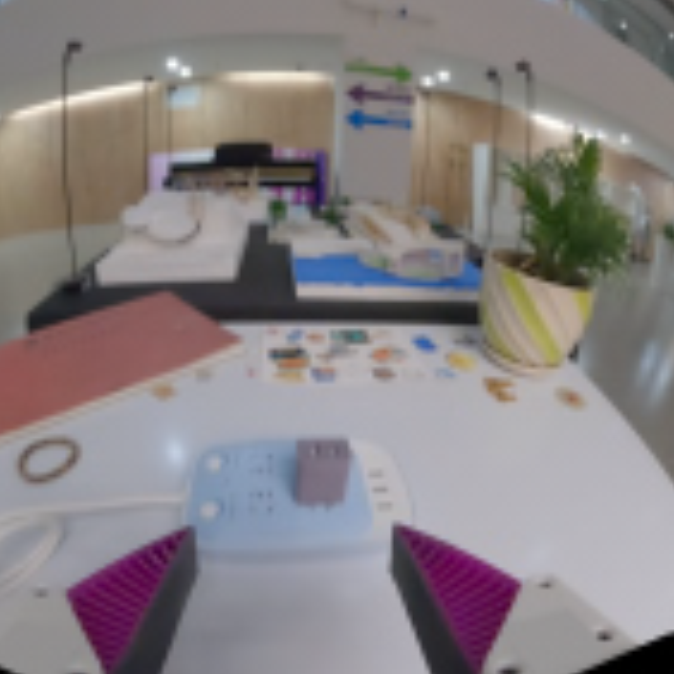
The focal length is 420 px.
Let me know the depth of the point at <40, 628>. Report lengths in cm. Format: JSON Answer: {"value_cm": 6.1}
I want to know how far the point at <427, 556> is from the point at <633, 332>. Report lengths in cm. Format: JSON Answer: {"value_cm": 417.4}
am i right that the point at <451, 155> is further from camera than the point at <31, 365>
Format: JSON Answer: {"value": true}
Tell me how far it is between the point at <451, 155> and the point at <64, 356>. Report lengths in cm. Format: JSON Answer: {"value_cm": 612.2}
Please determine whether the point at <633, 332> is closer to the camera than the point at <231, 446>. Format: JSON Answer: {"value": false}
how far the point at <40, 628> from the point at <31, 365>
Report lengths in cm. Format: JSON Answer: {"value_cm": 54.9}
